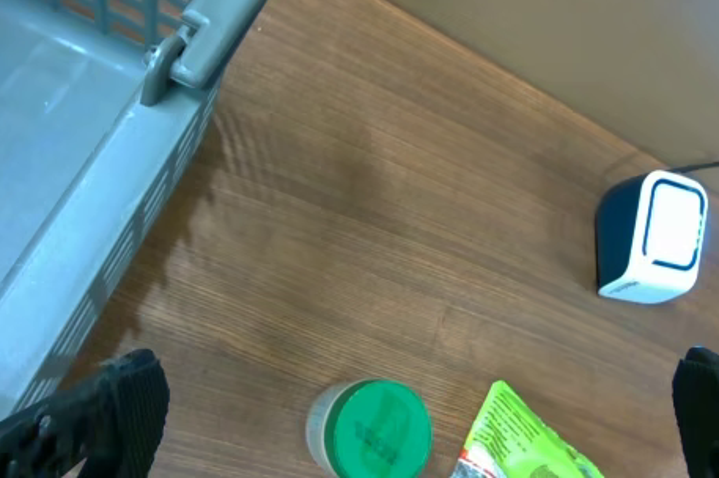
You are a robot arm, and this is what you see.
Suppose the green round lid is dragged straight away from the green packet seen at [513, 447]. Which way does it move in the camera's view, right or left?
[A] right
[B] left
=> [B]
In the camera image, which one lacks the other on its right side: the green packet seen at [513, 447] or the green round lid?
[A] the green packet
[B] the green round lid
=> [A]
